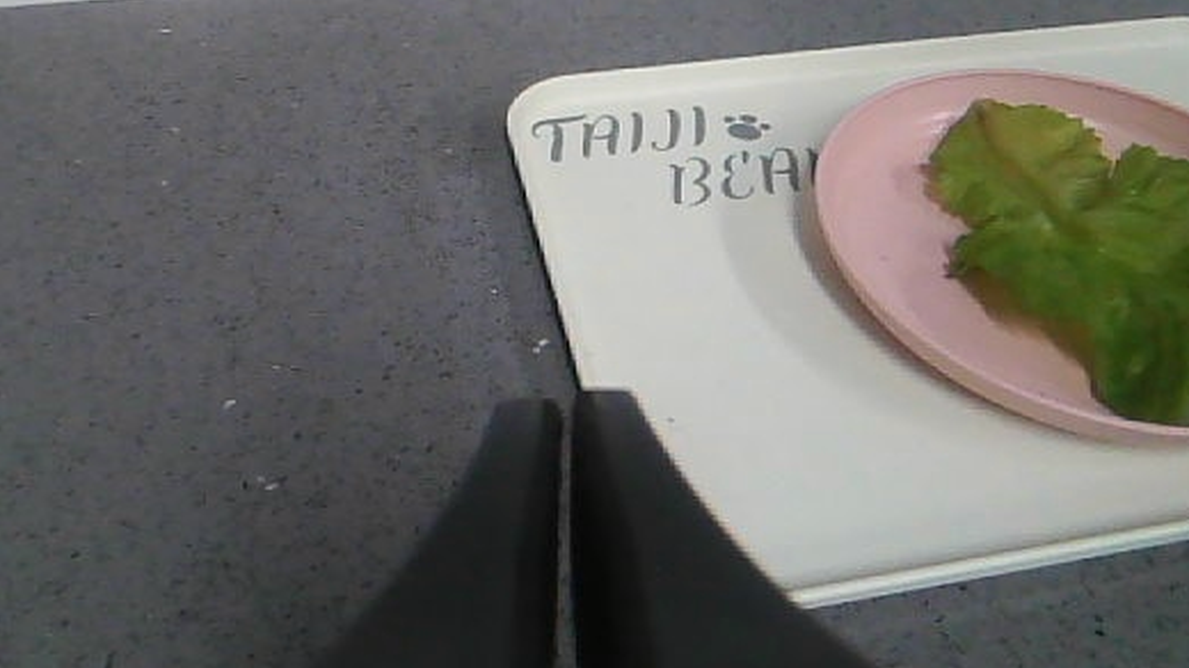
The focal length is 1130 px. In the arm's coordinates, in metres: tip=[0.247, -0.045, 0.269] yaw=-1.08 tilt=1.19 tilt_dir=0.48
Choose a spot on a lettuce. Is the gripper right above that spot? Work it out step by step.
Lettuce: pixel (1185, 323)
Spot straight below the gripper: below the picture
Gap right in the picture ≈ 0.230 m
Gap up in the picture ≈ 0.183 m
Picture right, in the arm's axes = (cos(yaw), sin(yaw)) = (cos(-1.08), sin(-1.08)) = (0.471, -0.882)
Picture up, in the arm's axes = (-sin(yaw), cos(yaw)) = (0.882, 0.471)
Move = gap right × picture right + gap up × picture up = 0.230 × (0.471, -0.882) + 0.183 × (0.882, 0.471) = (0.270, -0.117) m
Target = tip + move = (0.247, -0.045) + (0.270, -0.117) = (0.517, -0.162) m
Distance to move = √(0.270² + (-0.117)²) = 0.294 m
Lined up (within 0.02 m)? 0.294 ≥ 0.02, so no
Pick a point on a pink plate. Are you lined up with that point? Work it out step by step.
Pink plate: pixel (890, 234)
Spot straight below the gripper: below the picture
Gap right in the picture ≈ 0.146 m
Gap up in the picture ≈ 0.243 m
Picture right, in the arm's axes = (cos(yaw), sin(yaw)) = (cos(-1.08), sin(-1.08)) = (0.471, -0.882)
Picture up, in the arm's axes = (-sin(yaw), cos(yaw)) = (0.882, 0.471)
Move = gap right × picture right + gap up × picture up = 0.146 × (0.471, -0.882) + 0.243 × (0.882, 0.471) = (0.283, -0.014) m
Target = tip + move = (0.247, -0.045) + (0.283, -0.014) = (0.530, -0.059) m
Distance to move = √(0.283² + (-0.014)²) = 0.283 m
Lined up (within 0.02 m)? 0.283 ≥ 0.02, so no
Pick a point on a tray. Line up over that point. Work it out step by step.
Tray: pixel (860, 474)
Spot straight below the gripper: below the picture
Gap right in the picture ≈ 0.110 m
Gap up in the picture ≈ 0.132 m
Picture right, in the arm's axes = (cos(yaw), sin(yaw)) = (cos(-1.08), sin(-1.08)) = (0.471, -0.882)
Picture up, in the arm's axes = (-sin(yaw), cos(yaw)) = (0.882, 0.471)
Move = gap right × picture right + gap up × picture up = 0.110 × (0.471, -0.882) + 0.132 × (0.882, 0.471) = (0.168, -0.035) m
Target = tip + move = (0.247, -0.045) + (0.168, -0.035) = (0.415, -0.080) m
Distance to move = √(0.168² + (-0.035)²) = 0.172 m
Lined up already (within 0.02 m)? 0.172 ≥ 0.02, so no
